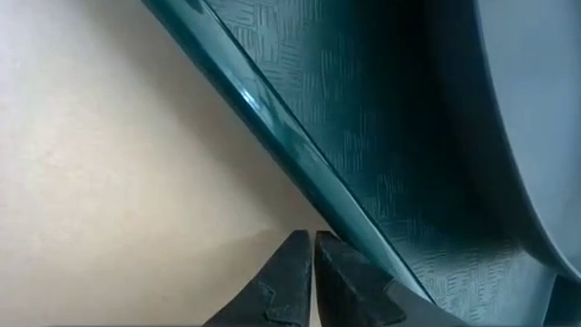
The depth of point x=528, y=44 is 19.2 cm.
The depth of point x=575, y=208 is 20.9 cm.
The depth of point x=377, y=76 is 13.7 cm.
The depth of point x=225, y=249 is 10.6 cm.
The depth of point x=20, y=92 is 8.0 cm.
